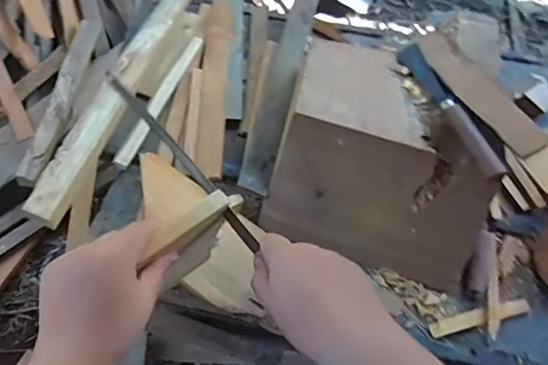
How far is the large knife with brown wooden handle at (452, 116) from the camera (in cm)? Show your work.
Edges: (403, 48), (502, 175)
Physical size ≈ 24.8 cm
Apparent size = sqrt((502 - 403)^2 + (175 - 48)^2) = 161 px
Focal length ≈ 480 px
Distance from the camera = focal length * physical size / apparent size = 480 * 24.8 / 161 = 73.9 cm
